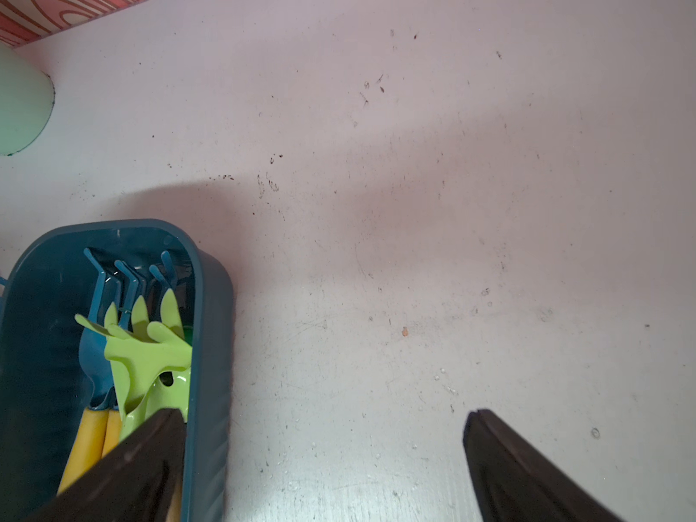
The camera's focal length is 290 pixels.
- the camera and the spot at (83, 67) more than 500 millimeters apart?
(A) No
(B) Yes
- A
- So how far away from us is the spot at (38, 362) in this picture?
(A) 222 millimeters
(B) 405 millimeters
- A
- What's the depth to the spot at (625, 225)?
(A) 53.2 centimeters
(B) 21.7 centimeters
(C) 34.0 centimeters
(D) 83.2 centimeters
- B
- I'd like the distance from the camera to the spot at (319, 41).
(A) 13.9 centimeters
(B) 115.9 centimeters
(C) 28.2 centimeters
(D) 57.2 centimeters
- C
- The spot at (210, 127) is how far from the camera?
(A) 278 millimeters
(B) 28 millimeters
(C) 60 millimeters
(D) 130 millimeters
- A
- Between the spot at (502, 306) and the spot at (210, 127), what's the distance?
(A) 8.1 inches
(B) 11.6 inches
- B
